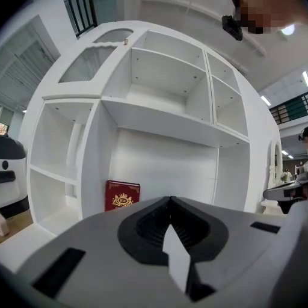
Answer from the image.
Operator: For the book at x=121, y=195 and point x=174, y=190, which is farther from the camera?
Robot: Point x=174, y=190.
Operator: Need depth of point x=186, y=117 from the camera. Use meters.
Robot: 0.273 meters.
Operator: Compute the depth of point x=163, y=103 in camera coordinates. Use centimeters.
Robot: 52.6 centimeters.
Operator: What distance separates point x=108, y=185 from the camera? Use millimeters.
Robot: 394 millimeters.
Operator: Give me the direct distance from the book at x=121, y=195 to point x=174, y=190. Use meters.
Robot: 0.310 meters.
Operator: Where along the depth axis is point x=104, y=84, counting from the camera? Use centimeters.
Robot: 23.1 centimeters.
